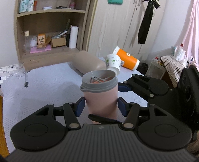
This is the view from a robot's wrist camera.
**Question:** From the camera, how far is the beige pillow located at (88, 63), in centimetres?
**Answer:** The beige pillow located at (88, 63) lies at roughly 29.3 cm from the camera.

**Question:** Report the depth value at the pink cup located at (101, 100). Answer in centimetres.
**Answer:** In this image, the depth of the pink cup located at (101, 100) is roughly 12.5 cm.

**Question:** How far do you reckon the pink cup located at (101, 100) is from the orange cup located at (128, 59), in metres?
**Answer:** Between the pink cup located at (101, 100) and the orange cup located at (128, 59), the distance is 0.347 m.

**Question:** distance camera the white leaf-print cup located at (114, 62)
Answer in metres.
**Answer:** The white leaf-print cup located at (114, 62) is at a depth of 0.352 m.

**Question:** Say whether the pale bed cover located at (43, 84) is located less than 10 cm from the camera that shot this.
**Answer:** no

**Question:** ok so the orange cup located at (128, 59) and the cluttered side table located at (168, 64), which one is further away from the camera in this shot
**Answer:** Between the orange cup located at (128, 59) and the cluttered side table located at (168, 64), the object deeper in the scene is the cluttered side table.

